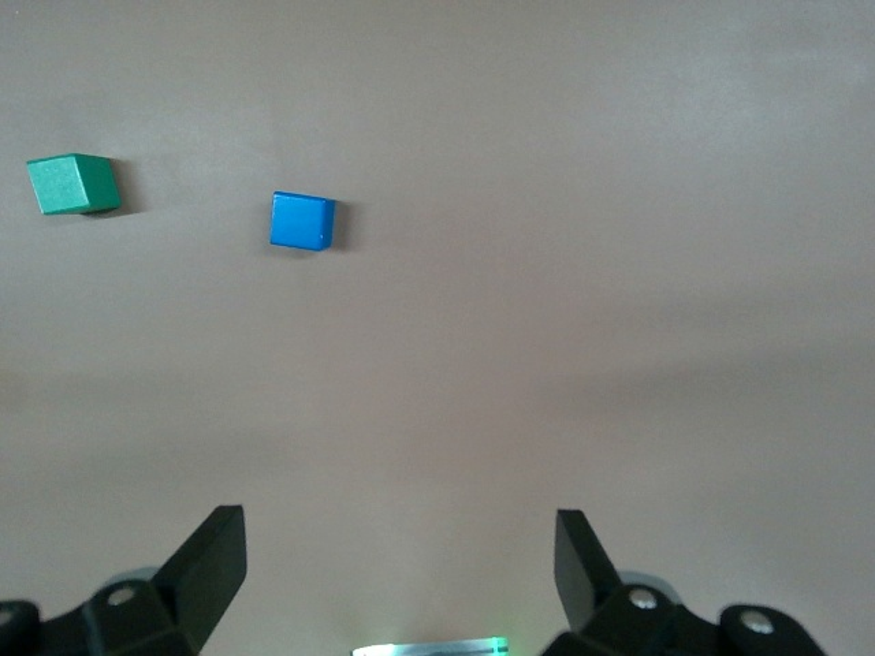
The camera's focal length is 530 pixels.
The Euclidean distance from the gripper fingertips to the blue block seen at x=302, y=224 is 38.7 centimeters.
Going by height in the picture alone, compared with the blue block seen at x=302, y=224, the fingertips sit lower.
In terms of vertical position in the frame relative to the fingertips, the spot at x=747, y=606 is further down.
